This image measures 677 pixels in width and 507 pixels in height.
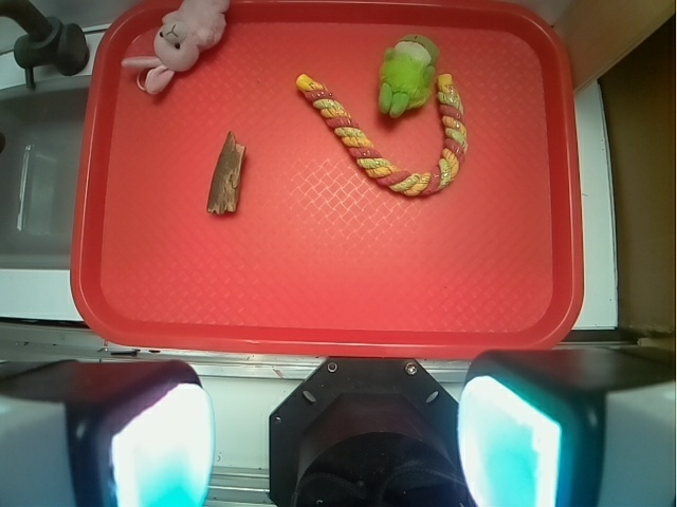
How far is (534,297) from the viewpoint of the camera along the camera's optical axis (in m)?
0.287

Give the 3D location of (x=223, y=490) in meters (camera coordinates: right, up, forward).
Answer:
(-0.082, -0.195, 0.282)

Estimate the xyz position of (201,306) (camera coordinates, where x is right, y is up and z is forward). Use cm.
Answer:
(-10.1, -4.1, 29.2)

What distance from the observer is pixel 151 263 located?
11.59 inches

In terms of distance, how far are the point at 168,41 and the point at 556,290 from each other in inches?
15.32

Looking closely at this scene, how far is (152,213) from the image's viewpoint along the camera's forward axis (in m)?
0.297

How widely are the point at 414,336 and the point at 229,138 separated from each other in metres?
0.223

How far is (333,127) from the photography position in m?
0.295

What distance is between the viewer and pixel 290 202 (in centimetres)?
29.5

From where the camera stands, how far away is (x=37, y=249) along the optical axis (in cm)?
30.1

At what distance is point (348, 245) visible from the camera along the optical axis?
292mm

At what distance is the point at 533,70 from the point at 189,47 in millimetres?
306

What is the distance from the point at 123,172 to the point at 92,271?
0.090 meters

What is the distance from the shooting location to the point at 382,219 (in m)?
0.293

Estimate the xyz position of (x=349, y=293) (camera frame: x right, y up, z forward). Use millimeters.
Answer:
(23, -29, 290)

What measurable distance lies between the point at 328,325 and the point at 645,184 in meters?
0.290

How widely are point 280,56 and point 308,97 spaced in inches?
1.98

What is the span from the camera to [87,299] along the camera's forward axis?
28.0 centimetres
